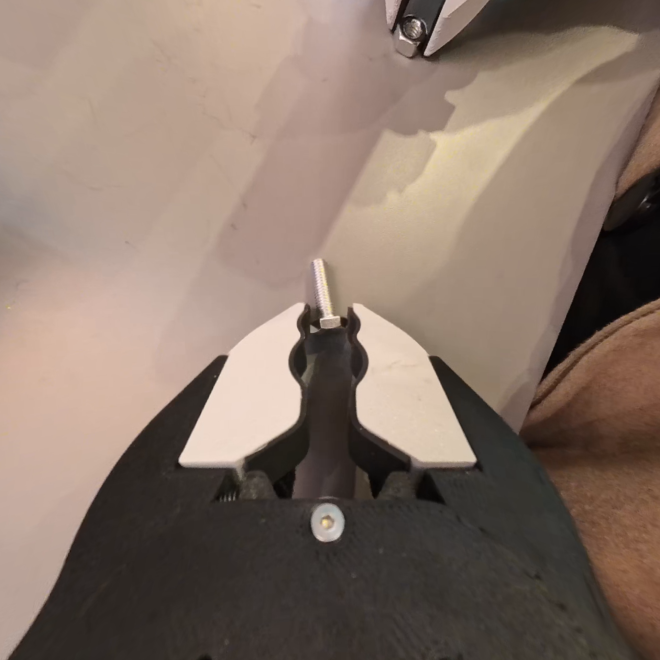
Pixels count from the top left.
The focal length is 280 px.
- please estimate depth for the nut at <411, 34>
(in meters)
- 0.156 m.
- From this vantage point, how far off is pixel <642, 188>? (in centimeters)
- 15.1 cm.
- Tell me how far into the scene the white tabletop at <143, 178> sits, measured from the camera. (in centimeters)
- 14.0 cm.
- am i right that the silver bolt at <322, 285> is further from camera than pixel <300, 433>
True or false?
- True.
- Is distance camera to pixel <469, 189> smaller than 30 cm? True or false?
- True.
